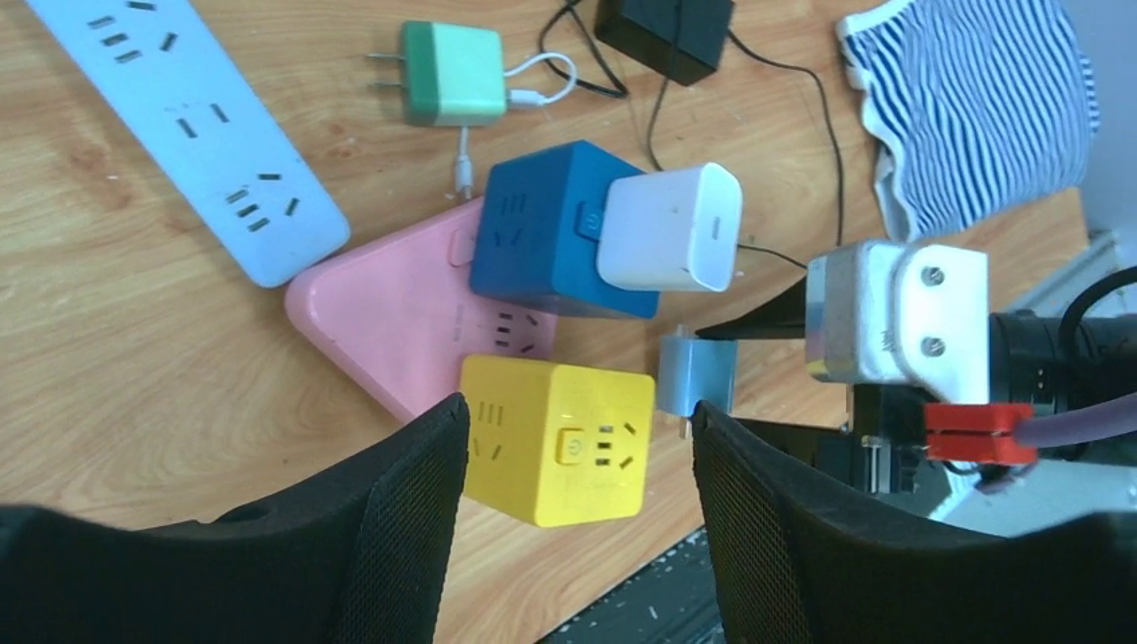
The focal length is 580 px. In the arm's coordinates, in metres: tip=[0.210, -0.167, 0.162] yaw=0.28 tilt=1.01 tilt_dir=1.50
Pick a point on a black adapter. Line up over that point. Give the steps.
Black adapter: pixel (629, 30)
Spot straight below the gripper: (452, 378)
Offset right in the picture ≈ 0.093 m
Offset up in the picture ≈ 0.187 m
Picture right, in the arm's axes = (cos(yaw), sin(yaw)) = (cos(0.28), sin(0.28)) = (0.961, 0.276)
Picture up, in the arm's axes = (-sin(yaw), cos(yaw)) = (-0.276, 0.961)
Move = offset right × picture right + offset up × picture up = 0.093 × (0.961, 0.276) + 0.187 × (-0.276, 0.961) = (0.038, 0.205) m
New position = tip + move = (0.210, -0.167) + (0.038, 0.205) = (0.248, 0.038) m
Length of the move = √(0.038² + 0.205²) = 0.208 m
Lined up already (within 0.02 m)? 0.208 ≥ 0.02, so no
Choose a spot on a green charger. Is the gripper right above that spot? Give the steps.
Green charger: pixel (452, 54)
Spot straight below the gripper: (452, 378)
Offset right in the picture ≈ -0.003 m
Offset up in the picture ≈ 0.145 m
Picture right, in the arm's axes = (cos(yaw), sin(yaw)) = (cos(0.28), sin(0.28)) = (0.961, 0.276)
Picture up, in the arm's axes = (-sin(yaw), cos(yaw)) = (-0.276, 0.961)
Move = offset right × picture right + offset up × picture up = -0.003 × (0.961, 0.276) + 0.145 × (-0.276, 0.961) = (-0.043, 0.139) m
New position = tip + move = (0.210, -0.167) + (-0.043, 0.139) = (0.167, -0.028) m
Length of the move = √((-0.043)² + 0.139²) = 0.145 m
Lined up (within 0.02 m)? 0.145 ≥ 0.02, so no
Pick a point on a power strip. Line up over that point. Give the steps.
Power strip: pixel (144, 47)
Spot straight below the gripper: (452, 378)
Offset right in the picture ≈ -0.116 m
Offset up in the picture ≈ 0.119 m
Picture right, in the arm's axes = (cos(yaw), sin(yaw)) = (cos(0.28), sin(0.28)) = (0.961, 0.276)
Picture up, in the arm's axes = (-sin(yaw), cos(yaw)) = (-0.276, 0.961)
Move = offset right × picture right + offset up × picture up = -0.116 × (0.961, 0.276) + 0.119 × (-0.276, 0.961) = (-0.144, 0.082) m
New position = tip + move = (0.210, -0.167) + (-0.144, 0.082) = (0.066, -0.085) m
Length of the move = √((-0.144)² + 0.082²) = 0.166 m
Lined up already (within 0.02 m)? 0.166 ≥ 0.02, so no
